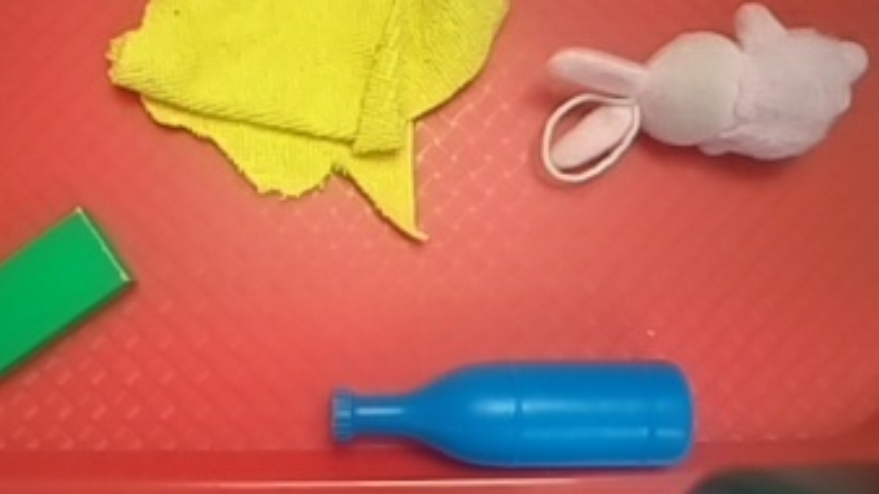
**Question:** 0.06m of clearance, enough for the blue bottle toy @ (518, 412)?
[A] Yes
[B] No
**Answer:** A

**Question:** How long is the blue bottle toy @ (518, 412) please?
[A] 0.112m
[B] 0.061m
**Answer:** A

